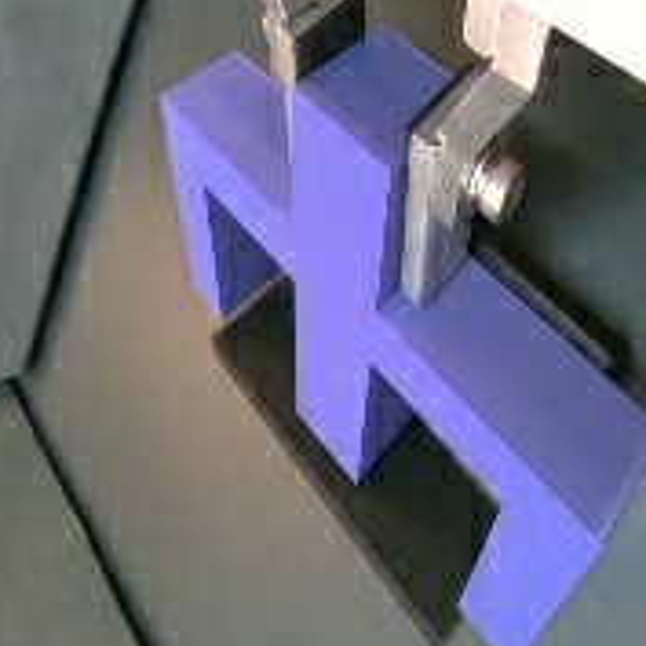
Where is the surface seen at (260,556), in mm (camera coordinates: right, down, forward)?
(-28, 80, 260)

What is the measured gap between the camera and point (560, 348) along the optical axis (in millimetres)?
136

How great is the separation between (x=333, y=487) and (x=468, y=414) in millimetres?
75

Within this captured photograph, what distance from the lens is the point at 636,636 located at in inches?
6.77

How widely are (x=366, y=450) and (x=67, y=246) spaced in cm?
24.1

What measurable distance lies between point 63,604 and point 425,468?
0.733 feet

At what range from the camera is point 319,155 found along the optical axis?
0.133 m

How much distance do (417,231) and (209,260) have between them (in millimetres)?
103

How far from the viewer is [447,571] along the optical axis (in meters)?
0.180

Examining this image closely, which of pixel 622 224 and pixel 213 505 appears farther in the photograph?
pixel 213 505

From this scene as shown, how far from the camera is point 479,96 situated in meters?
0.112

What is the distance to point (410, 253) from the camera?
13.2 centimetres

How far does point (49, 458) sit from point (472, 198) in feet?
1.072

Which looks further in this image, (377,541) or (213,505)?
(213,505)

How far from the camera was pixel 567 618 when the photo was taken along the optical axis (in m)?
0.184

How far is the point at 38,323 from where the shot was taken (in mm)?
352

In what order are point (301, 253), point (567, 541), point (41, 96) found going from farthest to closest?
point (41, 96)
point (301, 253)
point (567, 541)

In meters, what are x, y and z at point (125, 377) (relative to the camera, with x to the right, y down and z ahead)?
(-0.108, 0.023, 0.315)

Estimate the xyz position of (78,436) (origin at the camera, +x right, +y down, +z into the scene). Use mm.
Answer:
(-145, 50, 341)

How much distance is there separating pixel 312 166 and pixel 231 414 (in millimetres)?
152

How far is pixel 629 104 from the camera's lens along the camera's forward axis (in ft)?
0.572

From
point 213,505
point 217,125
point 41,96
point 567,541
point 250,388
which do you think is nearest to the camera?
point 567,541
